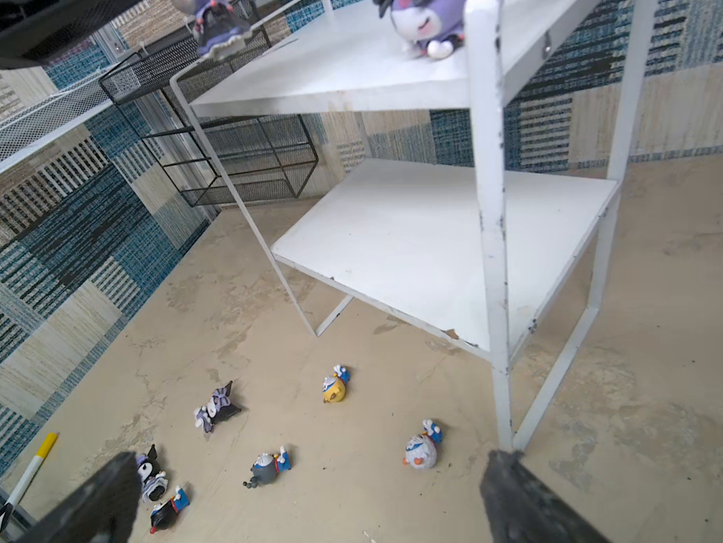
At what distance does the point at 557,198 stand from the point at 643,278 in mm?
199

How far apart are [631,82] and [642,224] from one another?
0.285 metres

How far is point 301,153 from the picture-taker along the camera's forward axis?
30.44 inches

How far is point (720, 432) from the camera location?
0.338 meters

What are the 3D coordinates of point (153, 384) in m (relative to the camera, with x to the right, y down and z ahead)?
(-0.358, 0.181, 0.560)

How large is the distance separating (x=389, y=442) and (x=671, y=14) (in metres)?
0.603

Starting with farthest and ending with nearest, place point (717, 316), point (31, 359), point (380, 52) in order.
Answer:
point (31, 359) > point (717, 316) > point (380, 52)

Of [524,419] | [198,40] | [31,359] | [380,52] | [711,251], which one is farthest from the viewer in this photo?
[31,359]

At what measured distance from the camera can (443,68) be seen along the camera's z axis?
0.160 m

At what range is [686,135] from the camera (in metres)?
0.585

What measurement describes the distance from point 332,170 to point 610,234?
1.814ft

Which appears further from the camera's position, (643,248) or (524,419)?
(643,248)

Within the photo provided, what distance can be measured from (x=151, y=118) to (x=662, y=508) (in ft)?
3.382

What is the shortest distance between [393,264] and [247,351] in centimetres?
32.3

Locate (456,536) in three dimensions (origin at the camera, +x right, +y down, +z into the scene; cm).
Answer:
(8.1, 22.0, 32.6)

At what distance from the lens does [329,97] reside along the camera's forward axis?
19.4 cm

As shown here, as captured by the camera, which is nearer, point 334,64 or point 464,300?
point 334,64

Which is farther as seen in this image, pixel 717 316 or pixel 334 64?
pixel 717 316

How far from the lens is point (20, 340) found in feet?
1.924

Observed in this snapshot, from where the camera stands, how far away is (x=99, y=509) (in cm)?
6.9

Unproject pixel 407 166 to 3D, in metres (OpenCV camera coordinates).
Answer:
(0.053, -0.124, 0.462)

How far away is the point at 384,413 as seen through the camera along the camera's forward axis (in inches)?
16.61

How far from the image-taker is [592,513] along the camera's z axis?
31.8 cm
